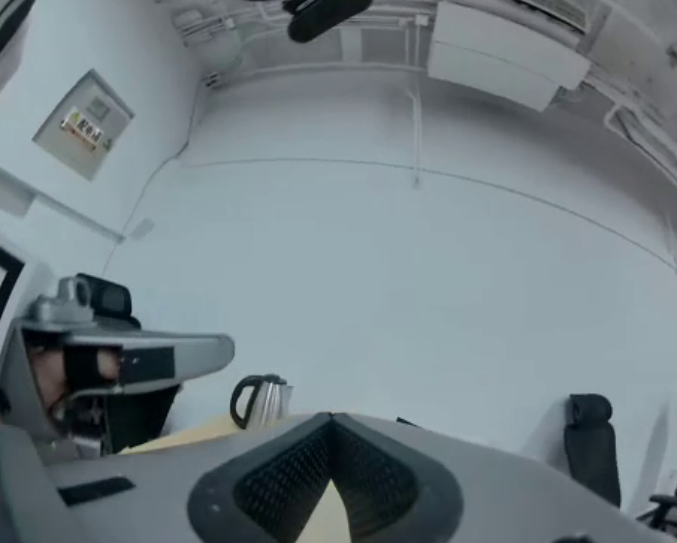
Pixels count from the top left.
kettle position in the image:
x=262, y=400
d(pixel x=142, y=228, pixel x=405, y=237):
1761 mm
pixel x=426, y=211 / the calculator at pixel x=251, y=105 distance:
can't see any calculator
